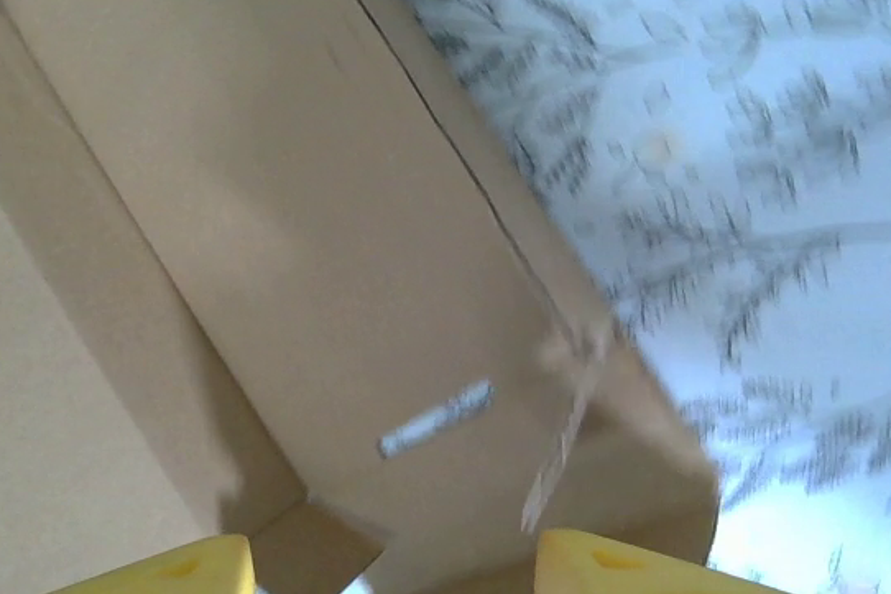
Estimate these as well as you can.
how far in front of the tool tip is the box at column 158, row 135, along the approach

19.0 centimetres

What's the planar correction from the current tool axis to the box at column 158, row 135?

9.0 centimetres to the left, 3.1 centimetres up

